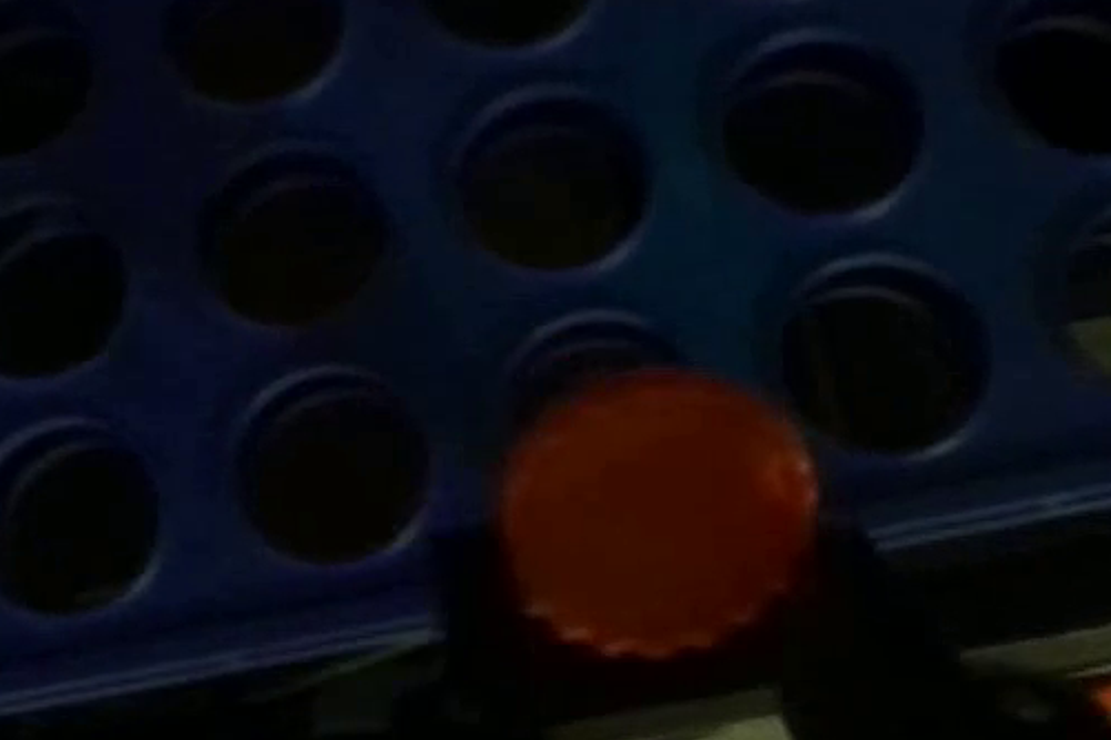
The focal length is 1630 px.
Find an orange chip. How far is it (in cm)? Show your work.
Location: (657, 506)
Edge pixels: (500, 514), (817, 514)
Span in the image = 817 - 500 = 317 px
Real span ≈ 3.0 cm
Depth = focal length * real span / span in the image = 1630 * 3.0 / 317 = 15.4 cm
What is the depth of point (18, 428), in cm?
21.3
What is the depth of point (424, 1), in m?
0.223
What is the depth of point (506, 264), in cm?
21.2
